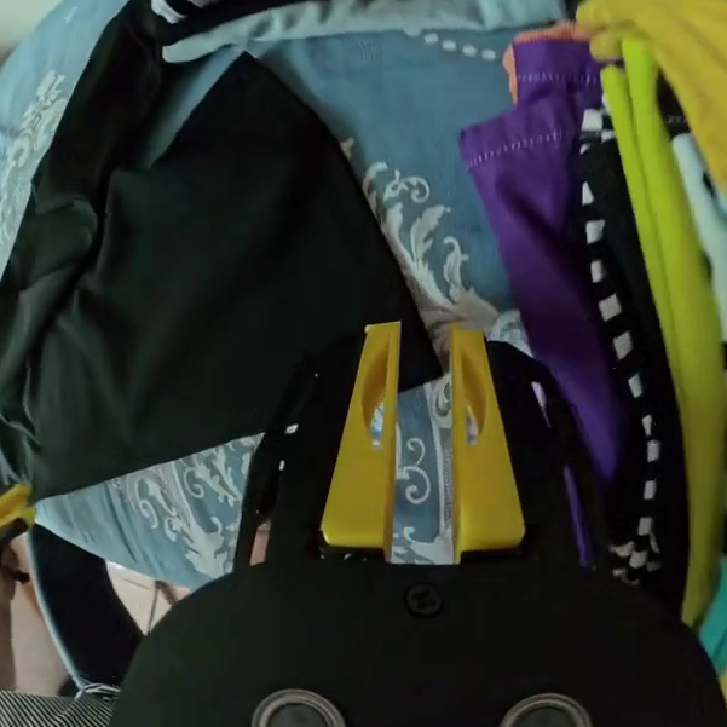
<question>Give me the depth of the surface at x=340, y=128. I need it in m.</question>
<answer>The image puts the surface at x=340, y=128 at a depth of 0.189 meters.</answer>
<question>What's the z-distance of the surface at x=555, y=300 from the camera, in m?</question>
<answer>The surface at x=555, y=300 lies at roughly 0.137 meters from the camera.</answer>
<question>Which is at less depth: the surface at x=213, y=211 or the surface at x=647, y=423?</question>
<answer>Of the surface at x=647, y=423 and the surface at x=213, y=211, the one nearer the lens is the surface at x=647, y=423.</answer>
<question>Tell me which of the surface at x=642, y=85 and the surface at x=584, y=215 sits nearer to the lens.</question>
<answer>Of the surface at x=584, y=215 and the surface at x=642, y=85, the one nearer the lens is the surface at x=642, y=85.</answer>
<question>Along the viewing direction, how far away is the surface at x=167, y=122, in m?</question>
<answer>The image puts the surface at x=167, y=122 at a depth of 0.218 meters.</answer>
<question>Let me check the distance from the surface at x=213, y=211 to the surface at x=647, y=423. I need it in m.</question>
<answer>A string stretched from the surface at x=213, y=211 to the surface at x=647, y=423 would measure 0.281 meters.</answer>
